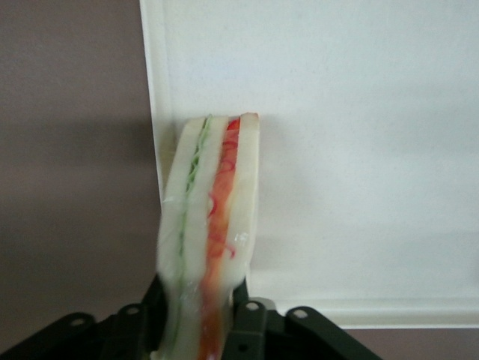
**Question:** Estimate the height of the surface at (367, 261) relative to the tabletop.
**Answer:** 0.0 cm

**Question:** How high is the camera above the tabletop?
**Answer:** 20.2 cm

